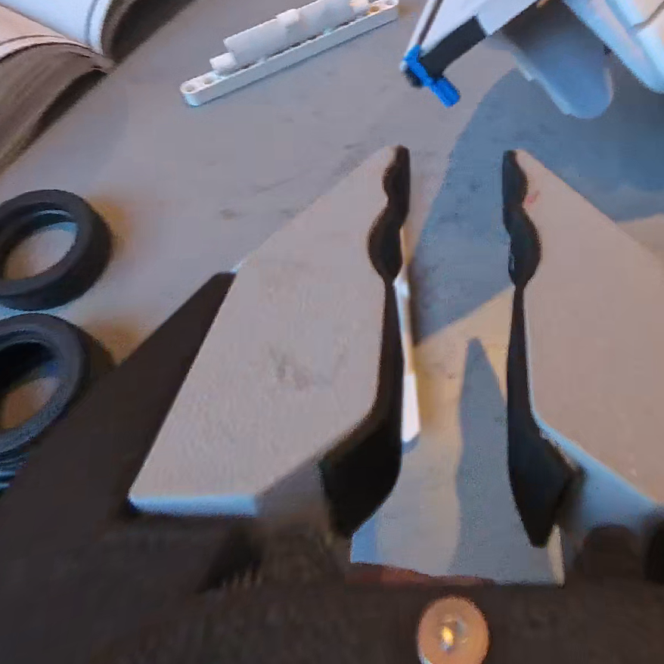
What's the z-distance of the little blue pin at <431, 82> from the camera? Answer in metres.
0.128 metres
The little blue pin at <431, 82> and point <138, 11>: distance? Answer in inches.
8.6 inches
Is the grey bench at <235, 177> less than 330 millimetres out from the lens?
yes
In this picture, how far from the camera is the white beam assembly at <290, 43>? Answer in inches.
10.0 inches
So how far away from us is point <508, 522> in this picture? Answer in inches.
7.3 inches
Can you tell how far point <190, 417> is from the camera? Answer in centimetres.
8.1 centimetres
